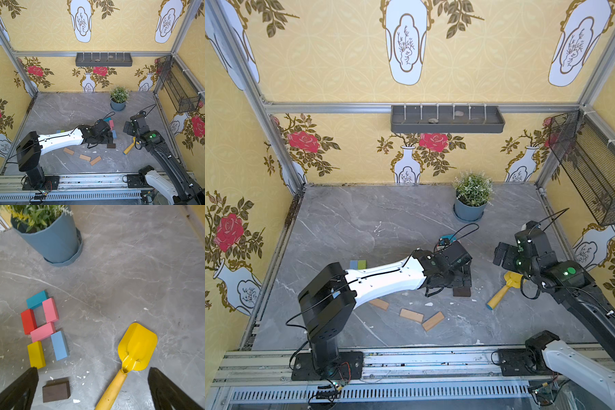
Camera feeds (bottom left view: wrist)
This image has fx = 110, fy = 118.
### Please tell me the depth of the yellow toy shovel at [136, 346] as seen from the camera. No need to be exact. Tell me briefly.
Approximately 251 mm.

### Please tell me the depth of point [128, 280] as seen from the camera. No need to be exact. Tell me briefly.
Around 317 mm.

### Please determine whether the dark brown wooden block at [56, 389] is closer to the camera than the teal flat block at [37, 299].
yes

